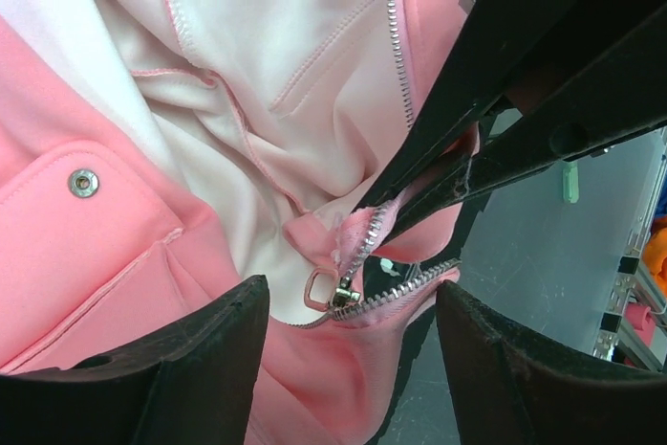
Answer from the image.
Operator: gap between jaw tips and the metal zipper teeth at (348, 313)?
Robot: 1.6 centimeters.
